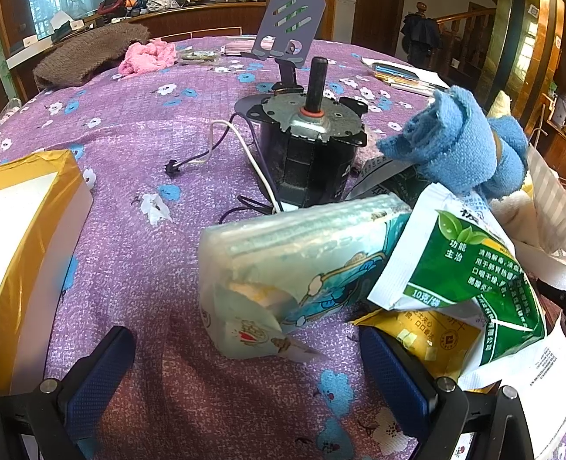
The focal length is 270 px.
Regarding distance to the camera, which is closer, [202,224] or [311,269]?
[311,269]

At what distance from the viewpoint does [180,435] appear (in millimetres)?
73

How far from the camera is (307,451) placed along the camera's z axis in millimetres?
76

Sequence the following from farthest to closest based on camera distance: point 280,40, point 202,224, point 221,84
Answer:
1. point 221,84
2. point 280,40
3. point 202,224

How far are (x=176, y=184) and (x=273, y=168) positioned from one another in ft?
0.214

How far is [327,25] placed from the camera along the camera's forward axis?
0.951 metres

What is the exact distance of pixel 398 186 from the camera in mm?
135

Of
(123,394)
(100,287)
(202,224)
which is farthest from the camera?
(202,224)

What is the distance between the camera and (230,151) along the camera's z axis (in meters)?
0.184

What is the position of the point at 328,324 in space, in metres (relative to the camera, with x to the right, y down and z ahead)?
(0.021, 0.041, 0.113)

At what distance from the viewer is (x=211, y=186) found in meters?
0.159

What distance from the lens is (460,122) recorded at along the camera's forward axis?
0.087m

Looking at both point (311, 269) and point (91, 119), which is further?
point (91, 119)

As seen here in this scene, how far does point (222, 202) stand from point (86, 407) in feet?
0.408

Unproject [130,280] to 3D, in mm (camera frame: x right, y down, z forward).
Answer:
(-73, 24, 113)

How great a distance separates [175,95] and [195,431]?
0.990 ft

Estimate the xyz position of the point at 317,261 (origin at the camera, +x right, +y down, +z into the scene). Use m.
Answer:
(0.011, 0.010, 0.082)

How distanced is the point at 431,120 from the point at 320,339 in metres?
0.105

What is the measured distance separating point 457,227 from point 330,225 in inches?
2.09

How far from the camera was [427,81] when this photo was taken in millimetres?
412

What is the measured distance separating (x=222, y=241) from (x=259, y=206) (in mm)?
81

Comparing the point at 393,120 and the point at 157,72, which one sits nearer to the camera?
the point at 393,120

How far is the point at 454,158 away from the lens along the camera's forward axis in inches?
3.75
